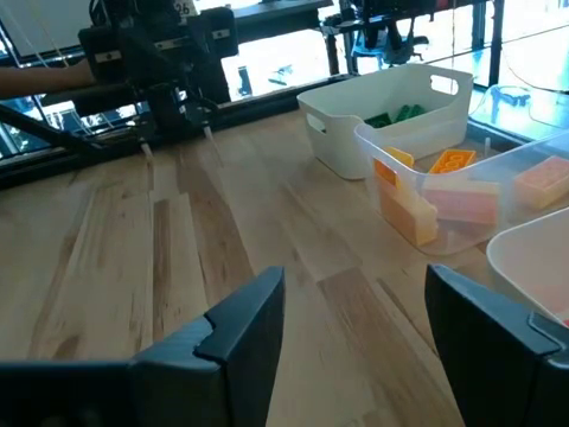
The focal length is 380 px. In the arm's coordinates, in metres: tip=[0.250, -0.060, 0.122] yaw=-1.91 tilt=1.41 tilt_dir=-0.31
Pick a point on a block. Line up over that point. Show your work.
Block: at (554, 178)
Going straight down, the gripper lands: below the picture
Offset right in the picture ~ 0.175 m
Offset up in the picture ~ 0.213 m
Picture right, in the arm's axes = (cos(yaw), sin(yaw)) = (cos(-1.91), sin(-1.91)) = (-0.333, -0.943)
Picture up, in the arm's axes = (-sin(yaw), cos(yaw)) = (0.943, -0.333)
Move = offset right * picture right + offset up * picture up = 0.175 * (-0.333, -0.943) + 0.213 * (0.943, -0.333) = (0.143, -0.236) m
Target = tip + move = (0.250, -0.060) + (0.143, -0.236) = (0.393, -0.296) m
Length of the move = sqrt(0.143**2 + (-0.236)**2) = 0.276 m
Already lined up (within 0.02 m)? 0.276 >= 0.02, so no
